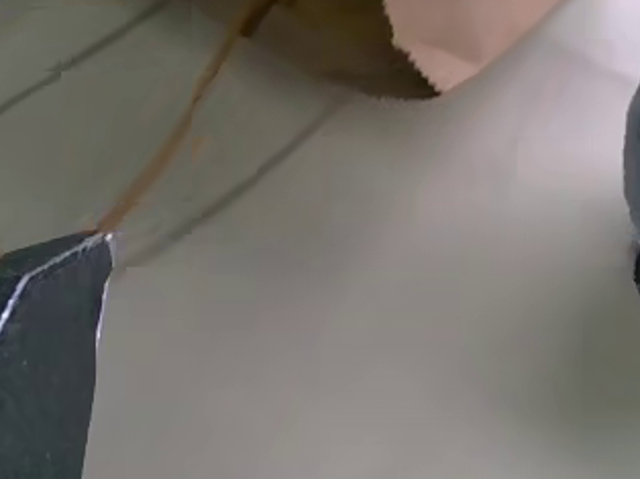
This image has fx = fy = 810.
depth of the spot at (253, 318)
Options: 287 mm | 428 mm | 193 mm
193 mm
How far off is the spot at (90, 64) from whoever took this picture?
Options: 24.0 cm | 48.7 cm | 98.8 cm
24.0 cm
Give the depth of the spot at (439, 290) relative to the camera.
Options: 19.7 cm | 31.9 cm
19.7 cm
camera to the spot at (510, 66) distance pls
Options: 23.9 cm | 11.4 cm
23.9 cm
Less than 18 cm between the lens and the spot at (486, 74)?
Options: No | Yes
No
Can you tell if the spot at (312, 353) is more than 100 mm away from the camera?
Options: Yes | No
Yes
